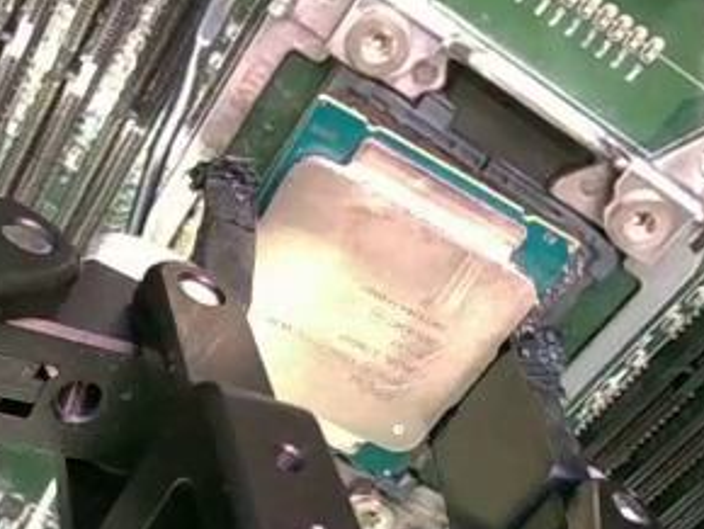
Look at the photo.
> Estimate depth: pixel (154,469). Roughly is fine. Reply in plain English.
Maybe 9cm.
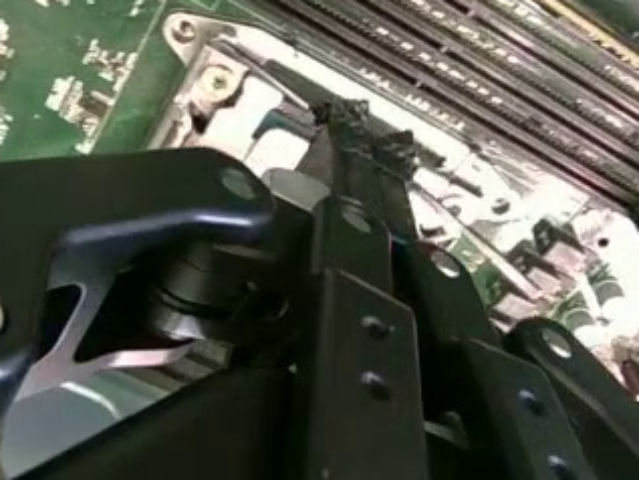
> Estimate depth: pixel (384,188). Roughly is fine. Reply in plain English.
Maybe 14cm.
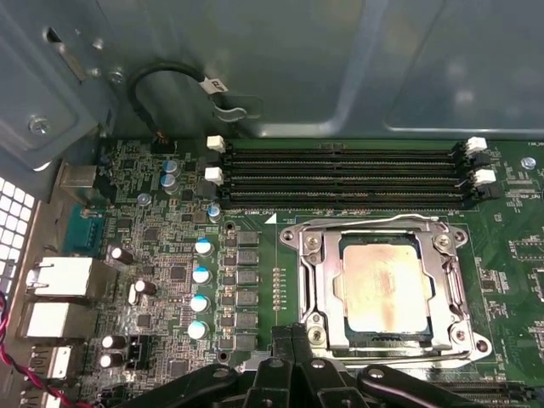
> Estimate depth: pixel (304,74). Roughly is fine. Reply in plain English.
Maybe 16cm.
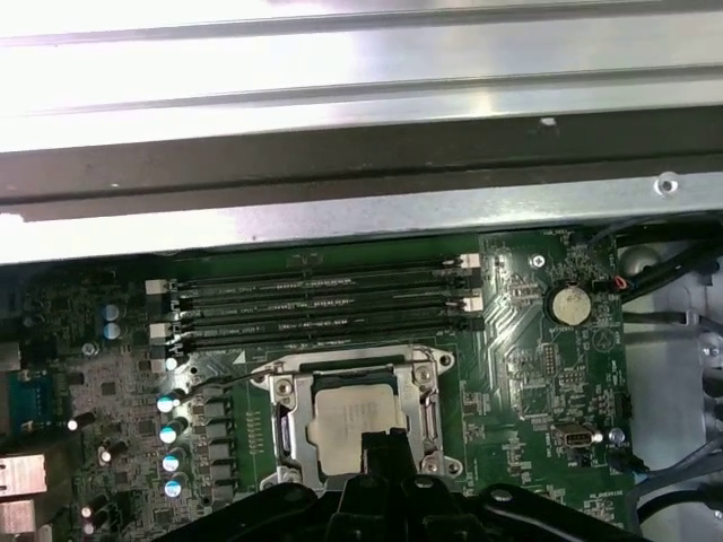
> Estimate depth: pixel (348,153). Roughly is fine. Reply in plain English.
Maybe 8cm.
